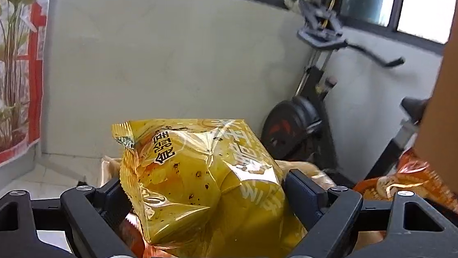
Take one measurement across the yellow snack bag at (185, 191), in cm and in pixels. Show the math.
Physical span ~ 6.7 cm
Opposite edges: (124, 190), (283, 193)
Apparent span = sqrt((283 - 124)**2 + (193 - 190)**2) = 159 px
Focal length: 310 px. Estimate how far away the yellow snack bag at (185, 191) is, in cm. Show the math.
Distance = focal length * physical span / apparent span = 310 * 6.7 / 159 = 13.1 cm
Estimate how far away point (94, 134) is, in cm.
152.5
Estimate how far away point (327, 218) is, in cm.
7.9
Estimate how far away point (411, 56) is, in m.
1.096
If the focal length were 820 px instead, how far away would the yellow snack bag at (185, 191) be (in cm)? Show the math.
Distance = focal length * physical span / apparent span = 820 * 6.7 / 159 = 34.6 cm
